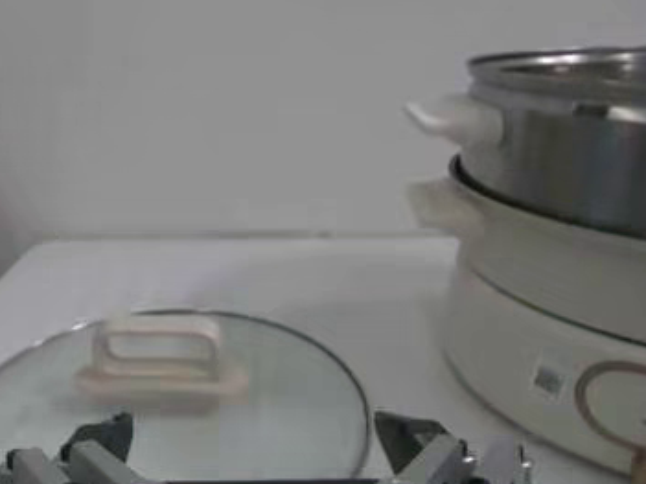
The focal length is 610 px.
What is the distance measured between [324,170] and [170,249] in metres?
0.202

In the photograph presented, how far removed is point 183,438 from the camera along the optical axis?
0.376m

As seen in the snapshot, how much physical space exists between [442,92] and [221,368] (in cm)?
43.5

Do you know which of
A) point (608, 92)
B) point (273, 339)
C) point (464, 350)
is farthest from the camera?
point (273, 339)

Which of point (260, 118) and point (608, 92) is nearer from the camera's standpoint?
point (608, 92)

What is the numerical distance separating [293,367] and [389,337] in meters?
0.097

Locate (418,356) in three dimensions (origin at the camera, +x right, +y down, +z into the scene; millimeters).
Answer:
(74, 91, 496)

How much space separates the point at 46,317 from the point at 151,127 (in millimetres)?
263

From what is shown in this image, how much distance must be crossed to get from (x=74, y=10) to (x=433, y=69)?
0.393m

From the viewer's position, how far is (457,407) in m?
0.434

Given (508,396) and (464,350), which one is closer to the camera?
(508,396)

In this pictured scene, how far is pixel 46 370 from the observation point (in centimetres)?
43.7

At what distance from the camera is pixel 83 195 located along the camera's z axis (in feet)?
2.301

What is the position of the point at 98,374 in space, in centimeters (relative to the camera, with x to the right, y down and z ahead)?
(-15.3, 9.0, 39.1)

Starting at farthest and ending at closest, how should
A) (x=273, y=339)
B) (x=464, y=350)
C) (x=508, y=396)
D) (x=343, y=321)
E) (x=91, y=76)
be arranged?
(x=91, y=76) → (x=343, y=321) → (x=273, y=339) → (x=464, y=350) → (x=508, y=396)

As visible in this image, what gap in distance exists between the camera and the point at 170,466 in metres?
0.351

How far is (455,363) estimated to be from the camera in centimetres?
45.5

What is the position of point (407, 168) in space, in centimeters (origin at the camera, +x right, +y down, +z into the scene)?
(9.3, -8.3, 72.6)

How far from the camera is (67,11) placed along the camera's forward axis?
0.633 meters

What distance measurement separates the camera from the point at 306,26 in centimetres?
66.3

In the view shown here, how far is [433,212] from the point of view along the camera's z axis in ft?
1.390

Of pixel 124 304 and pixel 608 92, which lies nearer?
pixel 608 92

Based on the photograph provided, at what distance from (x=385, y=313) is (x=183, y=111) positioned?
0.325 meters
